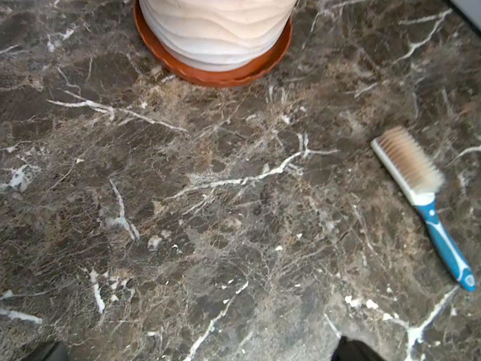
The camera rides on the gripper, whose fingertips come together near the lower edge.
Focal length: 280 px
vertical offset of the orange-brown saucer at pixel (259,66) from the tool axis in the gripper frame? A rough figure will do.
6 cm up
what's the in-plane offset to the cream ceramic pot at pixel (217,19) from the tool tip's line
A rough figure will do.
2 cm to the right; 11 cm up
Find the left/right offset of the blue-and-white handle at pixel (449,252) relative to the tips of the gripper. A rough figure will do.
29 cm to the right
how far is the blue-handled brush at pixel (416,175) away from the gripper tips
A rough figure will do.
about 35 cm
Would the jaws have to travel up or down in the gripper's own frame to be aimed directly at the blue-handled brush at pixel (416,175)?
down
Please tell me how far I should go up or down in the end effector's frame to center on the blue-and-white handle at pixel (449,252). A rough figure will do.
12 cm down
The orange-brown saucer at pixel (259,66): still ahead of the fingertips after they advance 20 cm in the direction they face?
yep
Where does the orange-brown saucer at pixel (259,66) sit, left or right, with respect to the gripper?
right
